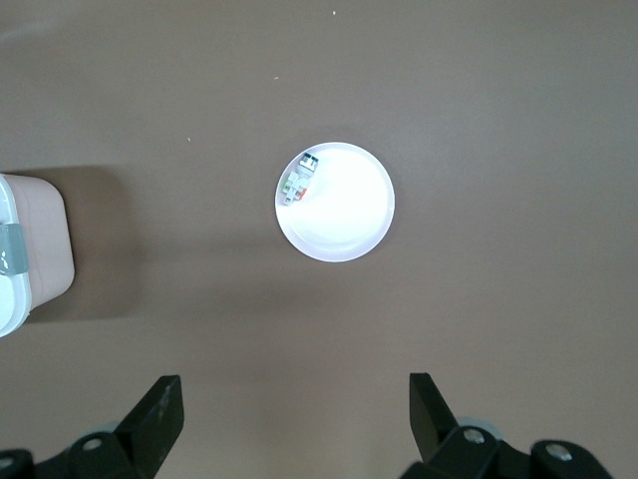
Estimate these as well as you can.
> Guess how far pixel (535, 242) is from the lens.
About 0.610 m.
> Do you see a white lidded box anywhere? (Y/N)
Y.
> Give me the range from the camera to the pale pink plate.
About 0.614 m.
